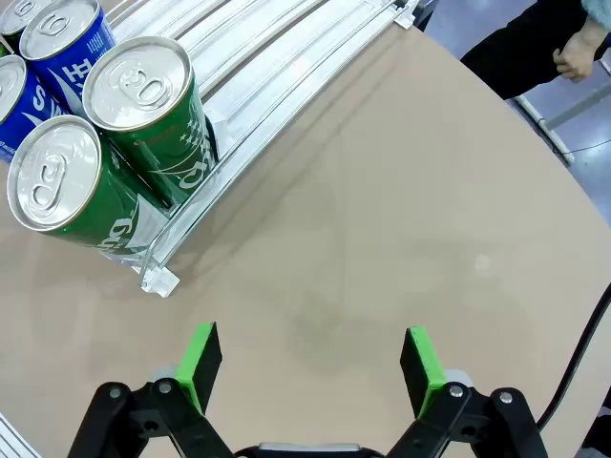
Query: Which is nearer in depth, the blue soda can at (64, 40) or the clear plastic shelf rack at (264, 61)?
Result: the blue soda can
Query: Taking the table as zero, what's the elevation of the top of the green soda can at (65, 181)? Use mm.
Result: 142 millimetres
